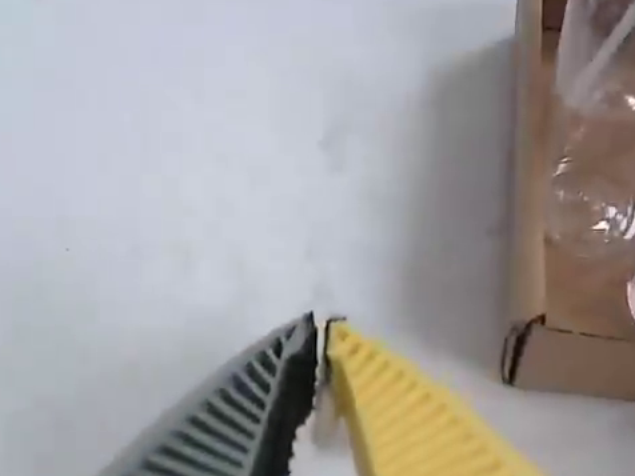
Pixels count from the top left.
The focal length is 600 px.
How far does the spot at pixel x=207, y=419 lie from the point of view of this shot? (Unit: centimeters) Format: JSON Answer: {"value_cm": 10.0}
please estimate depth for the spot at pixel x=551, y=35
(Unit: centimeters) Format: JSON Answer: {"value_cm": 23.2}
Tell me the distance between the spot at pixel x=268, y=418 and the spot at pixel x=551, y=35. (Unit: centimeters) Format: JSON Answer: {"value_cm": 19.7}
